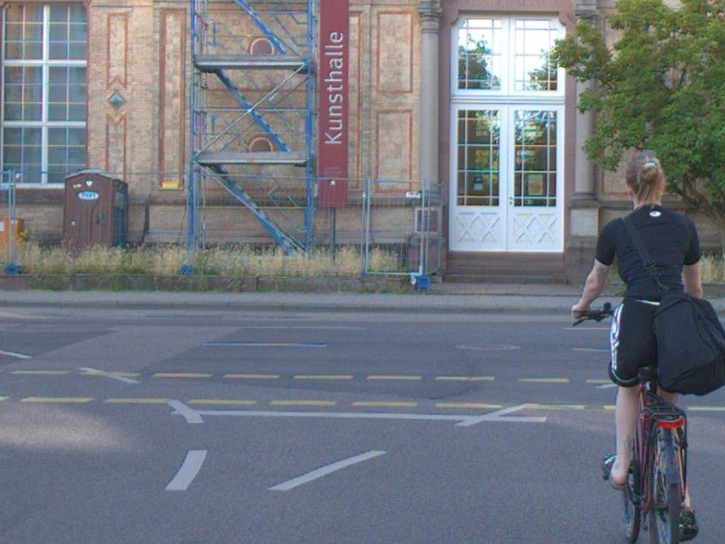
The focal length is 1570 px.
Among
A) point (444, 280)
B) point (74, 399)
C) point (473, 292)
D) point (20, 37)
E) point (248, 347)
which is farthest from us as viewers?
point (20, 37)

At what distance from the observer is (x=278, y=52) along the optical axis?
3578cm

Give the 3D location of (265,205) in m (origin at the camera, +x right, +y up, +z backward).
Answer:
(-2.20, 1.45, -36.38)

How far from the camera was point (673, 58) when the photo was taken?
105 ft

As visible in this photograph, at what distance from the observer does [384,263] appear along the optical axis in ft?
106

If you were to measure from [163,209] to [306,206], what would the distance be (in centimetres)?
325

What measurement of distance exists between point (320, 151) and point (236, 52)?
4804 millimetres

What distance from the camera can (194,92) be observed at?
36.5 m

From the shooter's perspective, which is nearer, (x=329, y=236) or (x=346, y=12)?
(x=346, y=12)

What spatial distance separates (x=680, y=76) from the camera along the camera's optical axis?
116 feet

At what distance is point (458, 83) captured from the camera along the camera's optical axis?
36328mm

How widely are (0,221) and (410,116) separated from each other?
9.71m

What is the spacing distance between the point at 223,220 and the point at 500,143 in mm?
6584

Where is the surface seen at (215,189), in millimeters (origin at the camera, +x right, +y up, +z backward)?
(-3350, 1821, -36585)

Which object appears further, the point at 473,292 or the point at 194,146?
the point at 194,146

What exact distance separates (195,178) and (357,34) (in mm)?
4865

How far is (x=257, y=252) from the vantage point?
36236mm

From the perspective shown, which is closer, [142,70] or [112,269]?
[112,269]

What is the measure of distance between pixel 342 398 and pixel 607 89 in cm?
2026

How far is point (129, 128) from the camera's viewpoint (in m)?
37.6

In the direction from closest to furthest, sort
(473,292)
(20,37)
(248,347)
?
(248,347)
(473,292)
(20,37)

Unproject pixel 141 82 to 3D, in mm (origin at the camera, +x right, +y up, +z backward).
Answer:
(-5138, 4252, -37461)

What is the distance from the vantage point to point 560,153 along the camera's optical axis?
3612 centimetres
